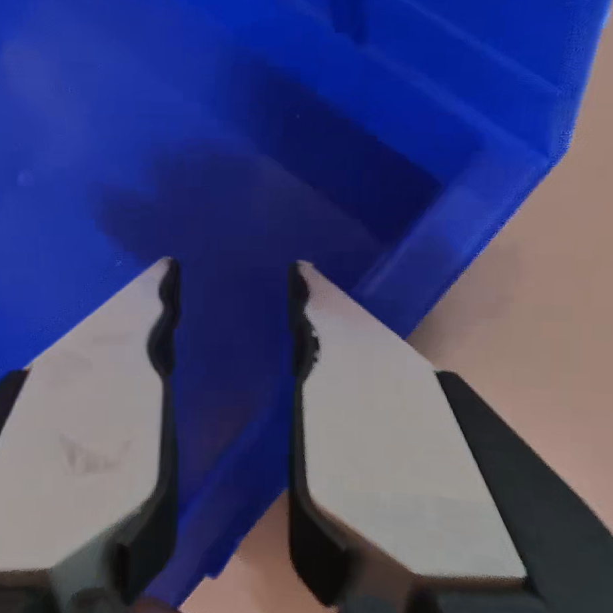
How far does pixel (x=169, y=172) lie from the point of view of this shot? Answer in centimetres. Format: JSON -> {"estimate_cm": 19.4}
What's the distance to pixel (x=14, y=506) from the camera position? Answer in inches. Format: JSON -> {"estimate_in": 2.6}
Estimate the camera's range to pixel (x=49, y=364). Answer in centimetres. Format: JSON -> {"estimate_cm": 8.9}
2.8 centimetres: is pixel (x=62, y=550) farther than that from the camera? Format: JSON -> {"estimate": true}
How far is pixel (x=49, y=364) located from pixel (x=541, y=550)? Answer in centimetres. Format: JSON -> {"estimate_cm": 7.9}
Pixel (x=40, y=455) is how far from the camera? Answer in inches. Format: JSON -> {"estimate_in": 2.9}
